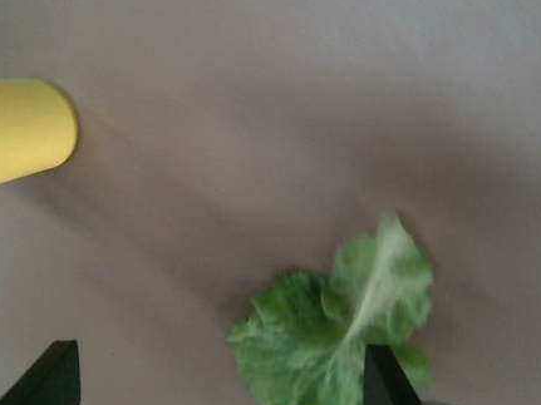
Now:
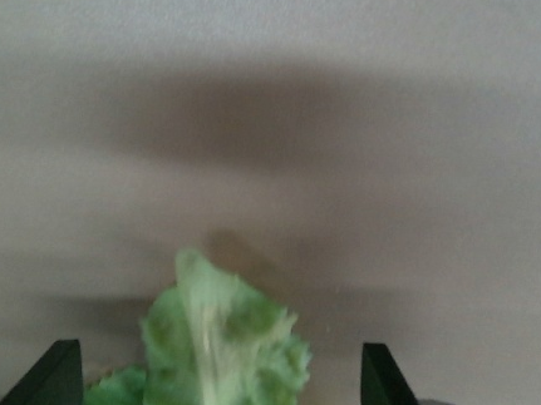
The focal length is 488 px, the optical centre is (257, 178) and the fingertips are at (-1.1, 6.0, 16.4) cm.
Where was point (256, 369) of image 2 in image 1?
[397, 299]
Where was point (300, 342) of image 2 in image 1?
[427, 295]
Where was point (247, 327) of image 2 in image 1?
[407, 271]
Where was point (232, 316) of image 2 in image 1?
[400, 260]
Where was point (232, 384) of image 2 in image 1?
[380, 302]
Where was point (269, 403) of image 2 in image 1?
[395, 324]
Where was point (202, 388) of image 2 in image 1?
[363, 298]
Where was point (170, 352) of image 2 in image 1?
[350, 271]
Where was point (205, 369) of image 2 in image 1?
[371, 286]
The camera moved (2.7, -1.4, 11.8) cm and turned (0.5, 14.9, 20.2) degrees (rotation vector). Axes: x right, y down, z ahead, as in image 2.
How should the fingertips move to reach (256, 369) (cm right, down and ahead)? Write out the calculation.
Same point in image 1: (397, 299)
Lens distortion: small
Corrected for the turn = (397, 299) rotated by (-0.5, -14.9, -20.2) degrees = (301, 266)
Parallax in y = 266 − 369 = -103 px
Pixels from centre = 266 − 178 = 88 px
Depth = (focal length × move down − pixels from centre × move ahead) ÷ parallax = (488 × (-1.4) − 88 × 11.8) ÷ (-103) = (-683.2 − 1038.4) ÷ (-103) = -1721.6 ÷ (-103) = 16.7 cm
Right of the camera = (x − centre x) × depth ÷ focal length = (256 − 257) × 16.7 ÷ 488 = 0.0 cm
Down from the camera = (y − centre y) × depth ÷ focal length = (369 − 178) × 16.7 ÷ 488 = 6.5 cm
Offset = (right, down, depth) − fingertips = (0.0, 6.5, 16.7) − (-1.1, 6.0, 16.4) = (1.1, 0.5, 0.3) cm
Between the fingers? yes
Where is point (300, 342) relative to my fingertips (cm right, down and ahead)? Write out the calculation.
Same point in image 1: (427, 295)
Lens distortion: small
Corrected for the turn = (427, 295) rotated by (-0.5, -14.9, -20.2) degrees = (325, 251)
Parallax in y = 251 − 342 = -91 px
Pixels from centre = 251 − 178 = 73 px
Depth = (focal length × move down − pixels from centre × move ahead) ÷ parallax = (488 × (-1.4) − 73 × 11.8) ÷ (-91) = (-683.2 − 861.4) ÷ (-91) = -1544.6 ÷ (-91) = 17.0 cm
Right of the camera = (x − centre x) × depth ÷ focal length = (300 − 257) × 17.0 ÷ 488 = 1.5 cm
Down from the camera = (y − centre y) × depth ÷ focal length = (342 − 178) × 17.0 ÷ 488 = 5.7 cm
Offset = (right, down, depth) − fingertips = (1.5, 5.7, 17.0) − (-1.1, 6.0, 16.4) = (2.6, -0.3, 0.6) cm
Between the fingers? maybe
